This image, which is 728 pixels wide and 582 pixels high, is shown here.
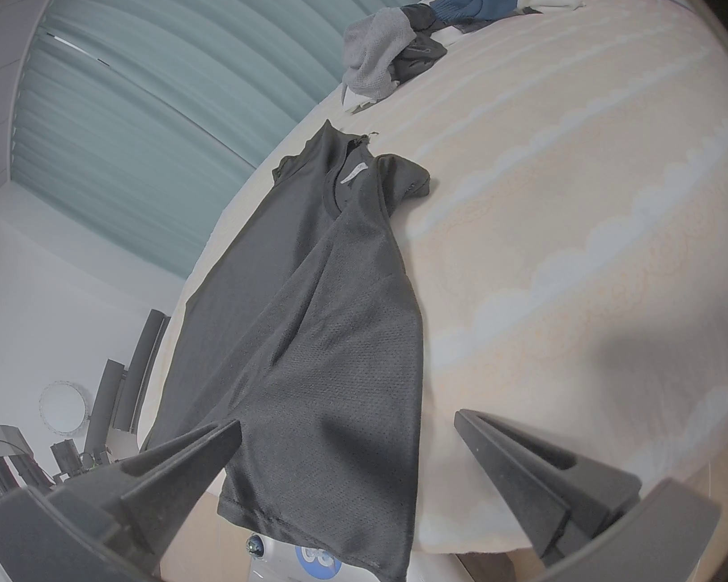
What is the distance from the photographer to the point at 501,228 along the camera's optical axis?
10.4 cm

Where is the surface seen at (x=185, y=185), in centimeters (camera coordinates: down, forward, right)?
(-86.5, 143.4, -138.9)

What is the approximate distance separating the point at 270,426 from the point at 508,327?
0.458 ft

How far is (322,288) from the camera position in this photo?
152 mm

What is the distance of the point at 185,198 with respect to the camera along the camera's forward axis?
152.5 cm

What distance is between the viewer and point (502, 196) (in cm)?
11.2

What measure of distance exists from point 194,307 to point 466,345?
57.8cm

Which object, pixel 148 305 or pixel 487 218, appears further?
pixel 148 305

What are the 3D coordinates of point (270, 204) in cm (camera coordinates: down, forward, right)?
(-15.8, 38.4, -16.4)

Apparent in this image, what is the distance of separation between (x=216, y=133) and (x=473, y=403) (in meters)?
1.90

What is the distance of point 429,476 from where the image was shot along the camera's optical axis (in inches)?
2.91

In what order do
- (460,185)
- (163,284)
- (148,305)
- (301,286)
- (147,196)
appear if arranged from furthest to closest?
(163,284) → (148,305) → (147,196) → (301,286) → (460,185)

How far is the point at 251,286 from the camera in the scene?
0.884 feet

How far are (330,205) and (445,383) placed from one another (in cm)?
19.0

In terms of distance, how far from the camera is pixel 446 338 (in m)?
0.10

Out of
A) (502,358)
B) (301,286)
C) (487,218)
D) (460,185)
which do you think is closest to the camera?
(502,358)

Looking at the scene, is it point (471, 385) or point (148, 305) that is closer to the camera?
point (471, 385)

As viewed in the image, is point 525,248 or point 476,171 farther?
point 476,171

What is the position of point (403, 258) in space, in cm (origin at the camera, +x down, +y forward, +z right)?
(-1.9, 13.8, 2.4)

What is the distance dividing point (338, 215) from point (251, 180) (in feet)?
3.34

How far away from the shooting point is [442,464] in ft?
0.24

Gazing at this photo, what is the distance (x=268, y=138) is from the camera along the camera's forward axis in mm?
1325

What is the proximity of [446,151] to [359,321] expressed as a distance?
14.3 centimetres
